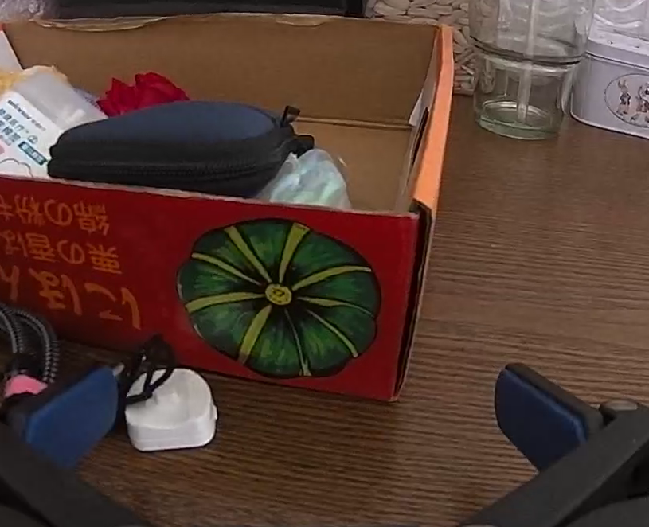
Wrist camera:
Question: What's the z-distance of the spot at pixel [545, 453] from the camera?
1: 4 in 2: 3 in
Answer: 1

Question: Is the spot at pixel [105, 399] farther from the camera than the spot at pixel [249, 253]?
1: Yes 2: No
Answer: 2

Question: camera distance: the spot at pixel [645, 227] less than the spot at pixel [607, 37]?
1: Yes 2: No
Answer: 1

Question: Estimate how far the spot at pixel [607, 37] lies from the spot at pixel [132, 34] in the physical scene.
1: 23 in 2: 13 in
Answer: 2

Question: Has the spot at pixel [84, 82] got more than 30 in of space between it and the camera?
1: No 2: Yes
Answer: 1

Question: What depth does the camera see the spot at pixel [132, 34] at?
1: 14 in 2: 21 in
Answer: 1

